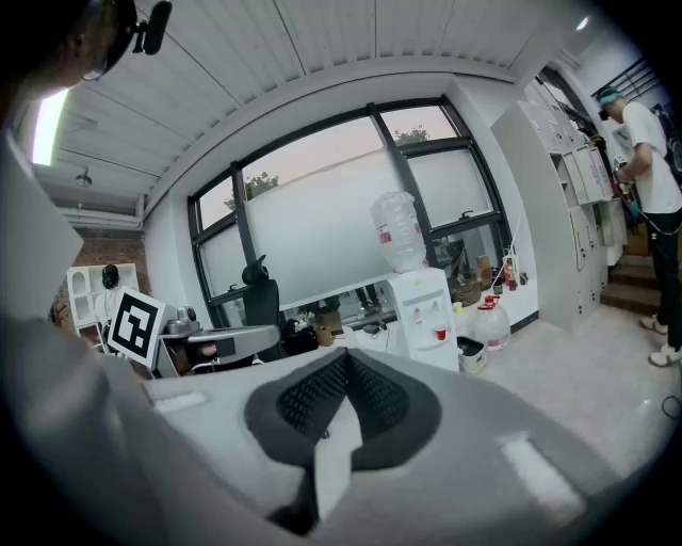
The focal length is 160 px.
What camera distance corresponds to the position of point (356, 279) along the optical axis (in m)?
1.520

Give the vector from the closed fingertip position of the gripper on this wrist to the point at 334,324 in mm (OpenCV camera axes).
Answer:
(-92, 530, 1552)

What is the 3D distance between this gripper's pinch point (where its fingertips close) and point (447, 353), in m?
1.058

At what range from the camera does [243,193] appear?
1.626 meters

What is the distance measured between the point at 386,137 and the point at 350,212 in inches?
34.00

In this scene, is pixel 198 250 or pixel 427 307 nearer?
pixel 427 307

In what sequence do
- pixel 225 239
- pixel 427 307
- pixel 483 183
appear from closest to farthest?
pixel 427 307
pixel 483 183
pixel 225 239

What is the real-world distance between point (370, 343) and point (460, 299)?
0.853m

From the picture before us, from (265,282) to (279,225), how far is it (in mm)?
836

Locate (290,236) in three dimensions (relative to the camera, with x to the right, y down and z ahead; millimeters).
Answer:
(-537, -341, 1573)

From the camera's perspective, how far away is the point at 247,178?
1.650 meters

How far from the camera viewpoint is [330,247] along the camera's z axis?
1.518 metres

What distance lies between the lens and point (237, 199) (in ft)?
5.145

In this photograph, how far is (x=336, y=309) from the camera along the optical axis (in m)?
1.643

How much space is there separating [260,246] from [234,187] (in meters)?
0.803

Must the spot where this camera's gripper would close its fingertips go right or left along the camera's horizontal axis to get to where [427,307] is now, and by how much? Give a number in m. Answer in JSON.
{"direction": "right", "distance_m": 0.492}

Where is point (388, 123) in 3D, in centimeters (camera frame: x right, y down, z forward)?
(49.0, -159.7, 136.6)

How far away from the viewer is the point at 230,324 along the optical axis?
6.255 ft

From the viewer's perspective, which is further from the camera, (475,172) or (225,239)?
(225,239)

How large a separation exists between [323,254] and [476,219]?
1.540 metres

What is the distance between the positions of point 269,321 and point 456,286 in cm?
159.7

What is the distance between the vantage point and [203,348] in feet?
0.392

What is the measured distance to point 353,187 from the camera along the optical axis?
144.8 centimetres

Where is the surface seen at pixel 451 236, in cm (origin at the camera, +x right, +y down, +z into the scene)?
(106.4, -33.2, 140.5)

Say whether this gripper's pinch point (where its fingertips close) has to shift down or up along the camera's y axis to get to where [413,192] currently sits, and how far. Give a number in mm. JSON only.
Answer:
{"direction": "up", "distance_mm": 756}

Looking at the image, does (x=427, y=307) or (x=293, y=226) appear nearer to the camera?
(x=427, y=307)

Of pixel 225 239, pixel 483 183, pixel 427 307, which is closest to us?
pixel 427 307
